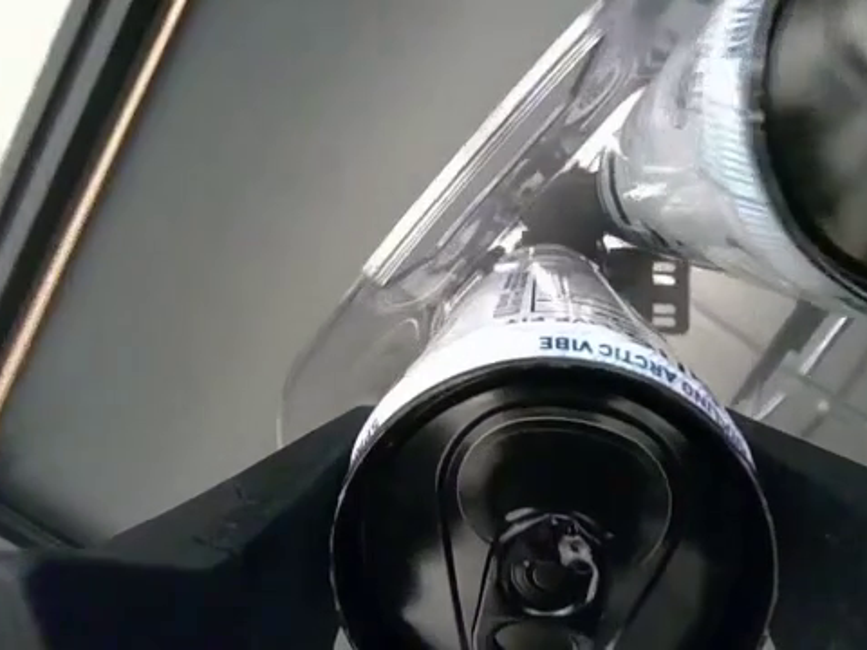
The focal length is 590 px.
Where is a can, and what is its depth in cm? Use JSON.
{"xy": [551, 524], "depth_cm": 7.3}
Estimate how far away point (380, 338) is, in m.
0.241
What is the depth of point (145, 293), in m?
0.250
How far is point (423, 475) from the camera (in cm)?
7.5
